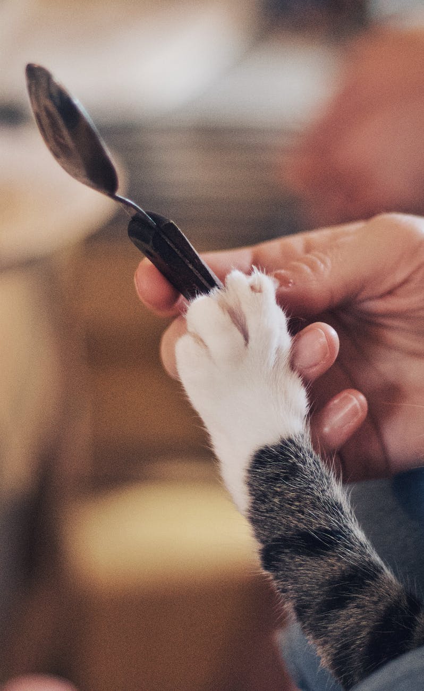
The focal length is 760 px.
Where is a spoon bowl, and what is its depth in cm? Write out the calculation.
Location: (70, 133)
Edge pixels: (26, 66), (112, 196)
Apparent size = √((112 - 26)² + (196 - 66)²) = 156 px
Real size ≈ 4.2 cm
Distance = focal length × real size / apparent size = 760 × 4.2 / 156 = 20.5 cm
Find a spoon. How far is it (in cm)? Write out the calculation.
Location: (104, 179)
Edge pixels: (25, 71), (202, 291)
Apparent size = √((202 - 25)² + (291 - 71)²) = 282 px
Real size ≈ 7.8 cm
Distance = focal length × real size / apparent size = 760 × 7.8 / 282 = 21.0 cm
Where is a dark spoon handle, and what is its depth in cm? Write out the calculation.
Location: (172, 255)
Edge pixels: (133, 216), (209, 292)
Apparent size = √((209 - 133)² + (292 - 216)²) = 107 px
Real size ≈ 3.1 cm
Distance = focal length × real size / apparent size = 760 × 3.1 / 107 = 22.0 cm
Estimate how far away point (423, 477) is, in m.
0.282
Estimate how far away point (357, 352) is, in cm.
30.3
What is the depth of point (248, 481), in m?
0.234
